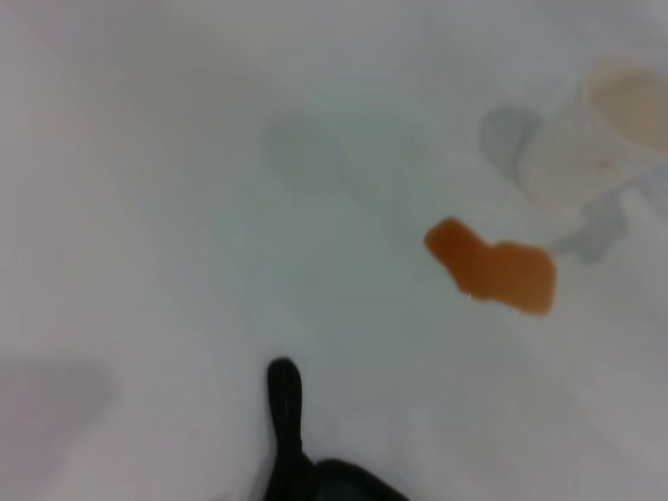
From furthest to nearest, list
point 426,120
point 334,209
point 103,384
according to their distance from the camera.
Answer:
point 426,120 > point 334,209 > point 103,384

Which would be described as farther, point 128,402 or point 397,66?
point 397,66

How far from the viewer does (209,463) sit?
27.0cm

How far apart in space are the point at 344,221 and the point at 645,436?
205 mm

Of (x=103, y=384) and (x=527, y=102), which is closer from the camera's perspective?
(x=103, y=384)

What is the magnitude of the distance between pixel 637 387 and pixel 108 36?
0.353 meters

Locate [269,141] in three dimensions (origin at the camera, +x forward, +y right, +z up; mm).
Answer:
(351, -32, 62)

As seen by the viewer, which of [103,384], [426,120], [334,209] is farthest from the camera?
[426,120]

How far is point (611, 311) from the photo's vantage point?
38.5 cm

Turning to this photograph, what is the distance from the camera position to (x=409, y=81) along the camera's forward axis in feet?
1.338

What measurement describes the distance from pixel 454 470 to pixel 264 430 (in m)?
0.095

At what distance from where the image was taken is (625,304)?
1.285 feet

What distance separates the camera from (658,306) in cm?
40.1

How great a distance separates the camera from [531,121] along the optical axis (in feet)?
1.416

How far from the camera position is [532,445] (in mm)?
328

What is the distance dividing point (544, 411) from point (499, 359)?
35mm

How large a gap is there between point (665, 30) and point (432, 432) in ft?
1.394

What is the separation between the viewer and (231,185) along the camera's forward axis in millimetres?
331

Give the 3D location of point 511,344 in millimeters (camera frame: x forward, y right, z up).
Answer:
(350, 101, -50)

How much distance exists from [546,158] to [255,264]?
7.30 inches

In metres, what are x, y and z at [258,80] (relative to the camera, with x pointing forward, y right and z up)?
(0.366, -0.039, 0.099)

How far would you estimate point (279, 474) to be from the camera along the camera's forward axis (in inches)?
10.78

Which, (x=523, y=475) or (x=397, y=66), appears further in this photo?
(x=397, y=66)
